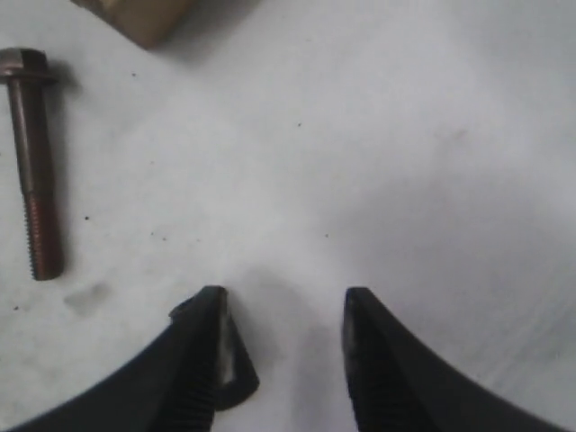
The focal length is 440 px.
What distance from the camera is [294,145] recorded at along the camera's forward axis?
15.6 cm

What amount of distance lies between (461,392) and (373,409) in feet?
0.085

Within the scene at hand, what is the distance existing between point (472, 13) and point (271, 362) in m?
0.141

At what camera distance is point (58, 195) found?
0.154m

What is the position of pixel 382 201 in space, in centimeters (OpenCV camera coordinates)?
(3.3, 0.2, 15.7)

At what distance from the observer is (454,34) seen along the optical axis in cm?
15.6

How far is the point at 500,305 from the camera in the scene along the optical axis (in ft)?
0.520

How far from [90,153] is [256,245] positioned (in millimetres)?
66

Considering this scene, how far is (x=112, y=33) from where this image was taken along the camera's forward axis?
0.505ft

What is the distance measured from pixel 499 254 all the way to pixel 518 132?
0.143ft

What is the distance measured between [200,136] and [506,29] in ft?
0.374

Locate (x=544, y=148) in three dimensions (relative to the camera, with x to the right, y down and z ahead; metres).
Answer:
(0.090, -0.017, 0.158)

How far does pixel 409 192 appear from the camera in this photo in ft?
0.515

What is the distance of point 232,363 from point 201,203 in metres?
0.054

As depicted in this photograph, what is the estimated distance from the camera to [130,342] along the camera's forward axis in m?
0.156

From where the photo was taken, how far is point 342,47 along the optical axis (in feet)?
0.511

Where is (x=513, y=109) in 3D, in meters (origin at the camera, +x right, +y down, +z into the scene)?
(0.079, -0.031, 0.157)

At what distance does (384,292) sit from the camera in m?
0.158
